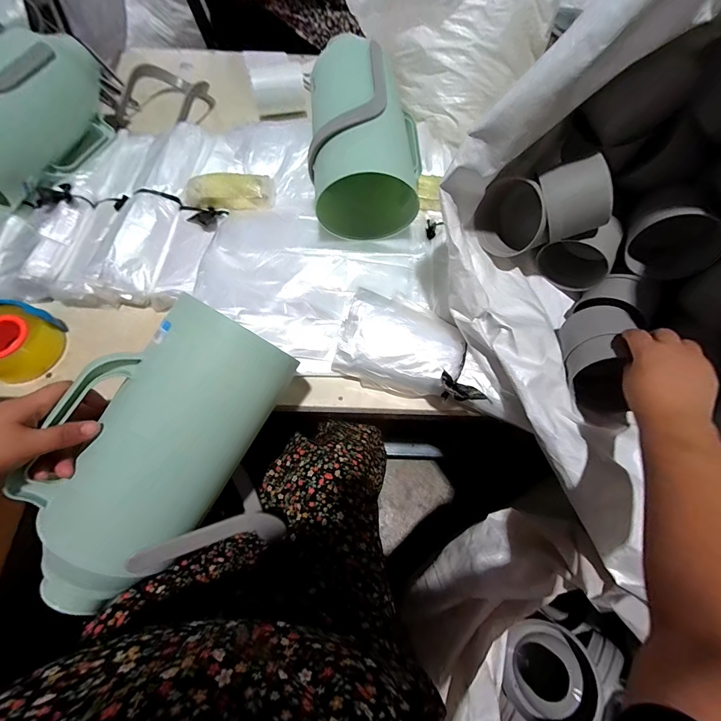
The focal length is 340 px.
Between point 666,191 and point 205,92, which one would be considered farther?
point 205,92

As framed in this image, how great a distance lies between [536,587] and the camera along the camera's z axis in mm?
519

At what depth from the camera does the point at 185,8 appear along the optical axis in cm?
118.2

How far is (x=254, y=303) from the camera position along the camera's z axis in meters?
0.54

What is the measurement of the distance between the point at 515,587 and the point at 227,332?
1.807ft

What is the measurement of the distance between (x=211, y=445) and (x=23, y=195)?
0.58 meters

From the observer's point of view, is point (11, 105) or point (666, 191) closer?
point (666, 191)

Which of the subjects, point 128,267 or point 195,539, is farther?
point 128,267

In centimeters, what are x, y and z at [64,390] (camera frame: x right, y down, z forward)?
(-28.8, 3.0, 33.3)

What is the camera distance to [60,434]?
31.2cm

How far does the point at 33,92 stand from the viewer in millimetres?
560

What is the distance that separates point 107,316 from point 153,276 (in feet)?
0.37

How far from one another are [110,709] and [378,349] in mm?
409

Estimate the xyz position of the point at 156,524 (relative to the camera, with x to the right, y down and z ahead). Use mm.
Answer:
(-226, 182, 381)

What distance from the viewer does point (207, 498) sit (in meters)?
0.40

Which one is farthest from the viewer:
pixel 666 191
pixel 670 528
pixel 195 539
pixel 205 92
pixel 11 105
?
pixel 205 92

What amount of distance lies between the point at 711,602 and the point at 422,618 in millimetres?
402

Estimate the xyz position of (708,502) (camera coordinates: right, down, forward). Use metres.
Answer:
(0.278, 0.114, 0.274)

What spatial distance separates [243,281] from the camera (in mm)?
555

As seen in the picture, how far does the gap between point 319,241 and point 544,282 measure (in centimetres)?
39.5

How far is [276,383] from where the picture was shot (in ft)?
1.29

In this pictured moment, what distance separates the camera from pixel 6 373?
20.06 inches

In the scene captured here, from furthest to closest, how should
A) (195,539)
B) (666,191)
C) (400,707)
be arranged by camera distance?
(666,191)
(195,539)
(400,707)
